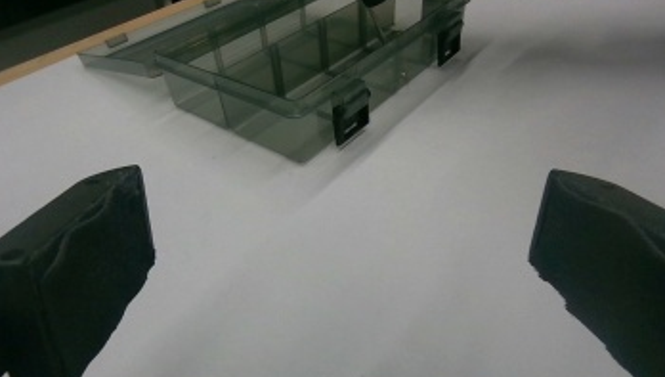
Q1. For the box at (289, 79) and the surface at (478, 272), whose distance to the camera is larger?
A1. The box at (289, 79)

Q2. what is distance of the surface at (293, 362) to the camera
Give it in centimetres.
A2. 14.7 centimetres

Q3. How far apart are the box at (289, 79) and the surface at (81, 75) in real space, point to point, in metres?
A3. 0.200 metres

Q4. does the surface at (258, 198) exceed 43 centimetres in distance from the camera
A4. No

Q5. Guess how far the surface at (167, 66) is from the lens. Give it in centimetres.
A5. 26.3 centimetres

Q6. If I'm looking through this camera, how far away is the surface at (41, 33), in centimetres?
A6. 144.0 centimetres

